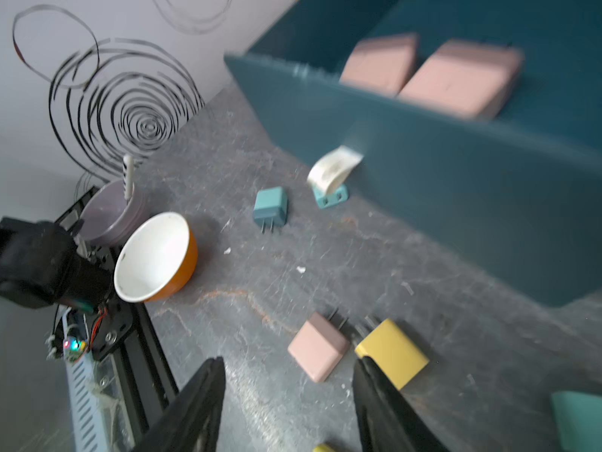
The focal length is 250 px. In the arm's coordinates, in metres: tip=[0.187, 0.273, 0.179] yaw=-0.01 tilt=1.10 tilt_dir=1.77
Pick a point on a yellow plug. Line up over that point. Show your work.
Yellow plug: at (392, 353)
Spot straight below the gripper: (360, 393)
Offset right in the image ≈ 0.034 m
Offset up in the image ≈ 0.025 m
Image right, in the arm's axes = (cos(yaw), sin(yaw)) = (cos(-0.01), sin(-0.01)) = (1.000, -0.010)
Image up, in the arm's axes = (-sin(yaw), cos(yaw)) = (0.010, 1.000)
Move = offset right × image right + offset up × image up = 0.034 × (1.000, -0.010) + 0.025 × (0.010, 1.000) = (0.034, 0.025) m
Goal = tip + move = (0.187, 0.273) + (0.034, 0.025) = (0.221, 0.298) m
Distance to move = √(0.034² + 0.025²) = 0.042 m
Lined up before the move (within 0.02 m)? 0.042 ≥ 0.02, so no
